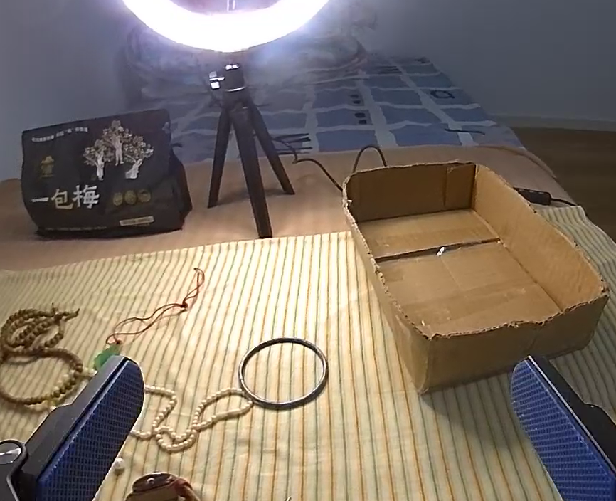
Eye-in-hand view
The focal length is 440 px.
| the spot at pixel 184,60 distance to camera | 1.17 metres |
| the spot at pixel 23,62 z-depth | 0.74 metres |
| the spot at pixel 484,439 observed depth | 0.27 metres |
